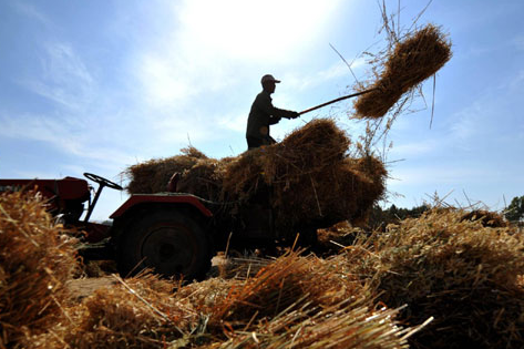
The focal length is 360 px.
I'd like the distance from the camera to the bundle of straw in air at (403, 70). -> around 4.10 m
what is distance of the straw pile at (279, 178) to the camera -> around 4.03 m
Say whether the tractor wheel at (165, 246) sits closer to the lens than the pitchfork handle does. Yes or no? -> yes
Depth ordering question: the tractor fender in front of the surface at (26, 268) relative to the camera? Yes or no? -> no
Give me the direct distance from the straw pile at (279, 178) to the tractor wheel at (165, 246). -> around 1.46 m
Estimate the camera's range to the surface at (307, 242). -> around 4.39 m
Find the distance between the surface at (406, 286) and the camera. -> around 2.17 m
